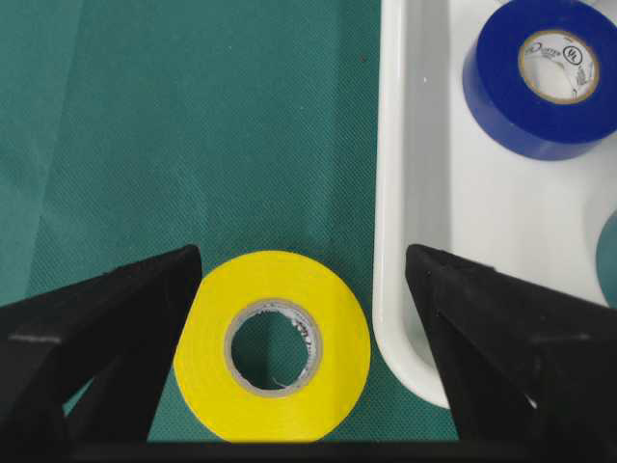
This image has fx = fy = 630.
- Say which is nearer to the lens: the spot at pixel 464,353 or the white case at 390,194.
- The spot at pixel 464,353 sits closer.
